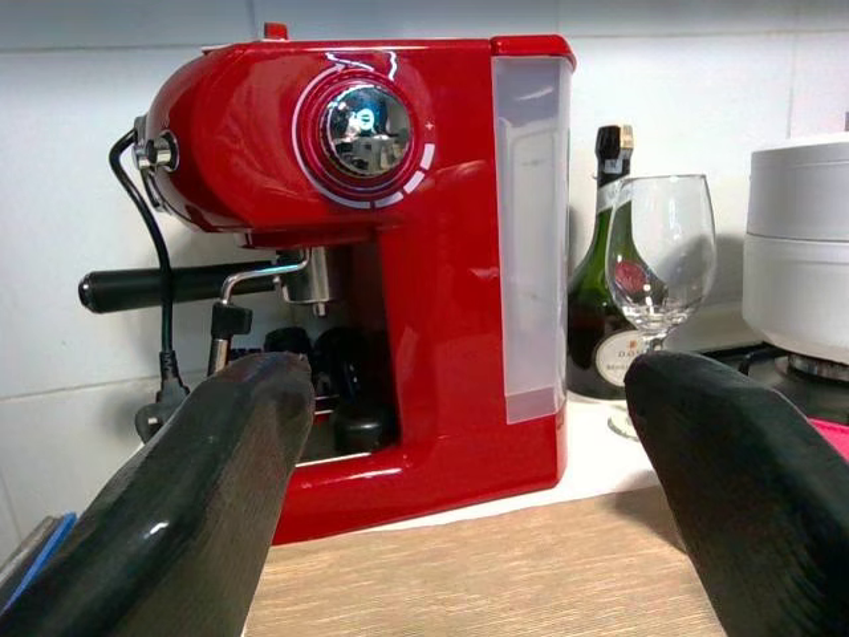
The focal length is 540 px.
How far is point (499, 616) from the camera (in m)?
0.241
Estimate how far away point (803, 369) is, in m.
0.448
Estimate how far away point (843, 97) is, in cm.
59.8
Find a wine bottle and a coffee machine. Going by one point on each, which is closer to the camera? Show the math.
Wine bottle: at (602, 344), depth ≈ 45.3 cm
Coffee machine: at (395, 166), depth ≈ 27.2 cm
Depths: 27.2 < 45.3
Answer: coffee machine
